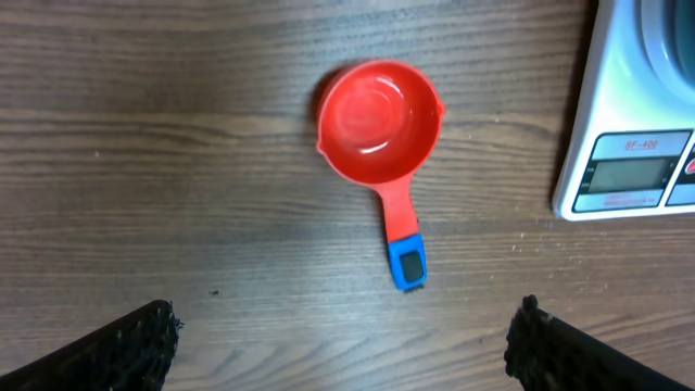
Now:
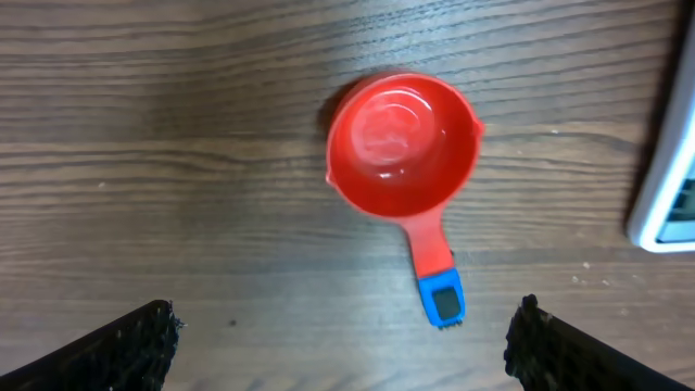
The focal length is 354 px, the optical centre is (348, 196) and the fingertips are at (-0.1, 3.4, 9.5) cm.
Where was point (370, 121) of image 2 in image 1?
[351, 103]
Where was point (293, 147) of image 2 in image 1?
[283, 124]
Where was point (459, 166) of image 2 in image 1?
[425, 143]
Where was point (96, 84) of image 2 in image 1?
[102, 57]
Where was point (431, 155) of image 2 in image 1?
[400, 135]
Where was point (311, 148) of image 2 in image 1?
[298, 126]
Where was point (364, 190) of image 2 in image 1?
[346, 162]
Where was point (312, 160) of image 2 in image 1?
[299, 136]
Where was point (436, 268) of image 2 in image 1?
[403, 233]
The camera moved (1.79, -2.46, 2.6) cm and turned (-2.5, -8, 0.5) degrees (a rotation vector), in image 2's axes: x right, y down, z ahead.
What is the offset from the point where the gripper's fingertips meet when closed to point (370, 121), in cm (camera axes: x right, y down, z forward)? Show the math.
Same point in image 1: (351, 103)
Lens distortion: small
Corrected for the turn = (351, 103) rotated by (2.5, 8, -0.5) degrees = (400, 85)
Disparity in y = 85 - 121 = -36 px
Pixels from centre = 85 - 196 = -111 px
Depth = (focal length * move down - pixels from centre * move ahead) / disparity = (354 * (-2.46) - (-111) * 2.6) / (-36) = (-870.84 - (-288.6)) / (-36) = -582.24 / (-36) = 16.2 cm
Right of the camera = (x - centre x) * depth / focal length = (370 - 348) * 16.2 / 354 = 1.0 cm
Down from the camera = (y - centre y) * depth / focal length = (121 - 196) * 16.2 / 354 = -3.4 cm
From the fingertips = (right, down, depth) - fingertips = (1.0, -3.4, 16.2) - (-0.1, 3.4, 9.5) = (1.1, -6.8, 6.7) cm
Is that point where the fingertips would close? no
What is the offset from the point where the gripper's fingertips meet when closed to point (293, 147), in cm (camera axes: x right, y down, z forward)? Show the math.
Same point in image 1: (283, 124)
Lens distortion: small
Corrected for the turn = (283, 124) rotated by (2.5, 8, -0.5) degrees = (332, 109)
Disparity in x = 332 - 293 = 39 px
Pixels from centre = 332 - 348 = -16 px
Depth = (focal length * move right - pixels from centre * move ahead) / disparity = (354 * 1.79 - (-16) * 2.6) / 39 = (633.66 - (-41.6)) / 39 = 675.26 / 39 = 17.3 cm
Right of the camera = (x - centre x) * depth / focal length = (293 - 348) * 17.3 / 354 = -2.7 cm
Down from the camera = (y - centre y) * depth / focal length = (147 - 196) * 17.3 / 354 = -2.4 cm
From the fingertips = (right, down, depth) - fingertips = (-2.7, -2.4, 17.3) - (-0.1, 3.4, 9.5) = (-2.6, -5.8, 7.8) cm
Is that point where the fingertips would close? no
